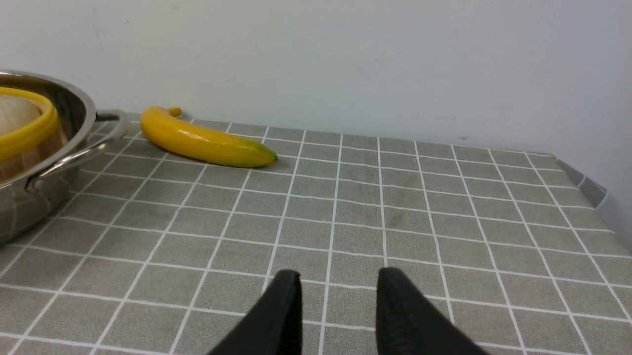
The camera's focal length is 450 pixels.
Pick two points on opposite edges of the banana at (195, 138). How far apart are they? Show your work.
True span ≈ 15.5 cm
Opposite edges: (142, 115), (259, 166)
Span in the image = √((259 - 142)² + (166 - 115)²) = 128 px
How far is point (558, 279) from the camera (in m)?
0.379
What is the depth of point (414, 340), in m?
0.081
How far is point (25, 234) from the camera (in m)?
0.379
